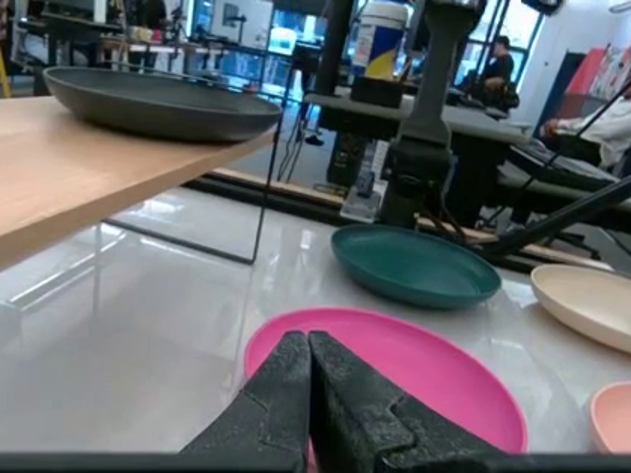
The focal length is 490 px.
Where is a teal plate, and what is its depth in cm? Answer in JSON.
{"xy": [404, 264], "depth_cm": 60.0}
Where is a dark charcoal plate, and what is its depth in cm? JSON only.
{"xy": [157, 106], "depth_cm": 31.6}
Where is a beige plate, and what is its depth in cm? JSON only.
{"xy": [628, 315], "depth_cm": 55.5}
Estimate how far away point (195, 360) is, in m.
0.38
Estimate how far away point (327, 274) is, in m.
0.56
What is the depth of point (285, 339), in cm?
10.1
